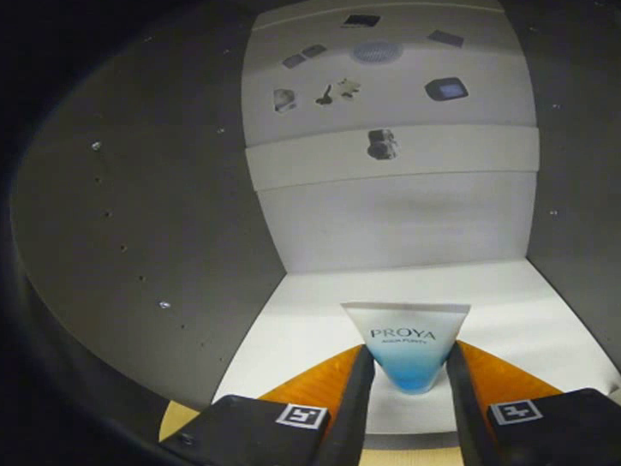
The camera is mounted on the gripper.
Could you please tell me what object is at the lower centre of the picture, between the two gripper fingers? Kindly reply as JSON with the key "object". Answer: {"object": "squeeze tube"}
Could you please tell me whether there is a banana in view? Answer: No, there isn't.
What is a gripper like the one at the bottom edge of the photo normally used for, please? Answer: It is normally used for grasping and holding objects so they can be picked up and moved.
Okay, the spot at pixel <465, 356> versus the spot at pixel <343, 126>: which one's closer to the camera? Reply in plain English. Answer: The spot at pixel <465, 356> is the nearer one.
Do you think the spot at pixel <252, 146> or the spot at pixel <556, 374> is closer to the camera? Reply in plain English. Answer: The spot at pixel <556, 374>, by the look of it.
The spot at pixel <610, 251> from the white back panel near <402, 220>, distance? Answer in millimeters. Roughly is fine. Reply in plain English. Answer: It comes to 243 millimetres.
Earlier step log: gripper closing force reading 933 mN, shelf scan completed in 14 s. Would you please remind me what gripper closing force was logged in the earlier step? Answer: The logged gripper closing force was 933 mN.
